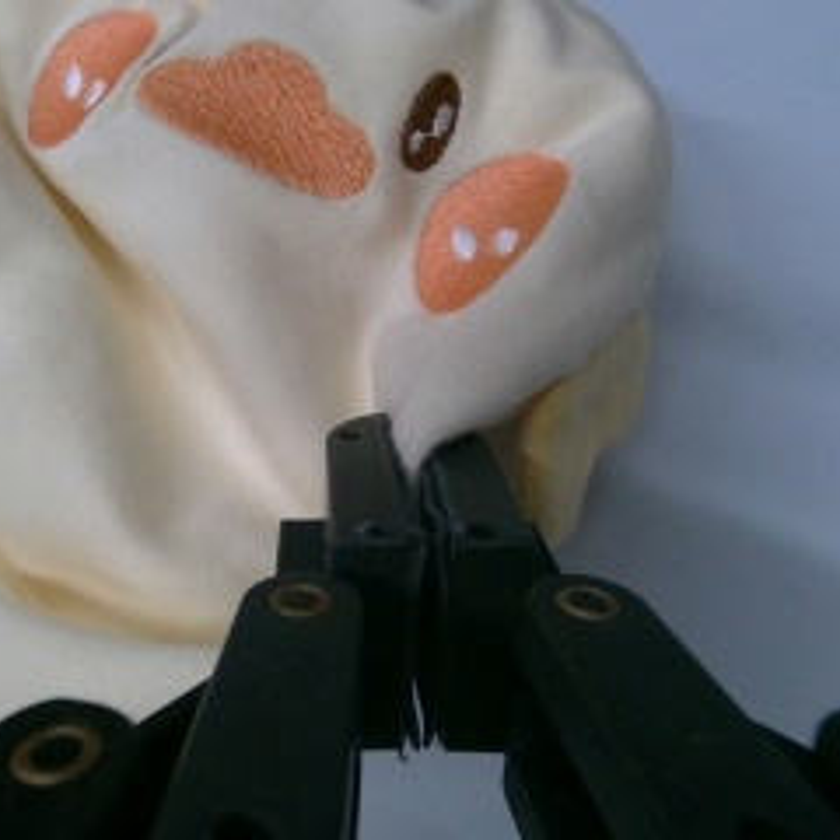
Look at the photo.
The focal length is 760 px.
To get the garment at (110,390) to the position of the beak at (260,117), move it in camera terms 2.8 cm to the right, 4.1 cm up and 1.9 cm back.
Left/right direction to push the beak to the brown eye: right.
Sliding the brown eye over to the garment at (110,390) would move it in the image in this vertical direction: down.
